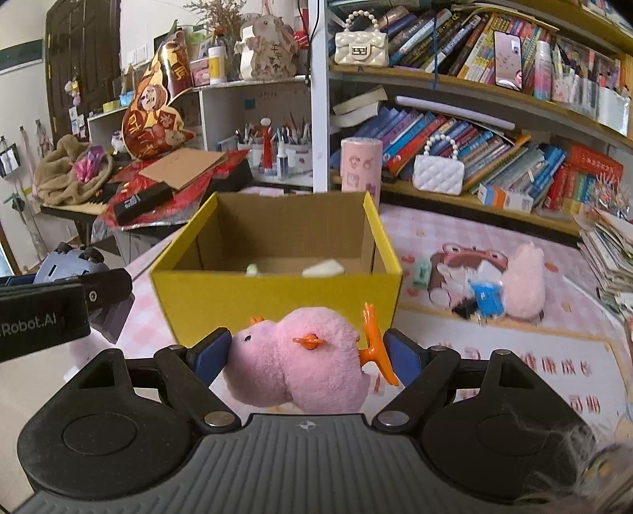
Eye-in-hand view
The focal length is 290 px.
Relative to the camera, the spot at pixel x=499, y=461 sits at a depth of 3.8 cm.
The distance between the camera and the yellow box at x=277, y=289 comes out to 26.5 cm.
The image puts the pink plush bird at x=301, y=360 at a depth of 11.6 cm.
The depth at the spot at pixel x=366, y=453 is 4.7 cm.
